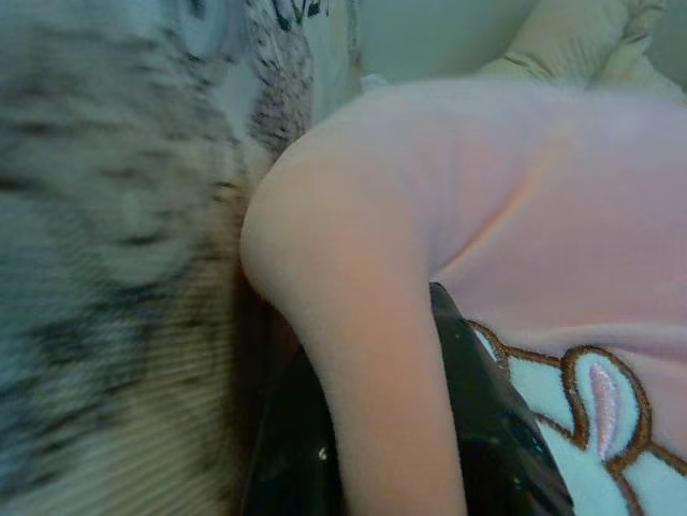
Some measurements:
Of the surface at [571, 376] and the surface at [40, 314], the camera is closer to the surface at [40, 314].
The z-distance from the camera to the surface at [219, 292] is 8 centimetres.
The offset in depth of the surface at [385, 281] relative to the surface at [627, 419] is -3 centimetres.
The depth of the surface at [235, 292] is 8 centimetres.
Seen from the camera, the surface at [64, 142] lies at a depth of 7 centimetres.
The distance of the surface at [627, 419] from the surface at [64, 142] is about 11 centimetres.
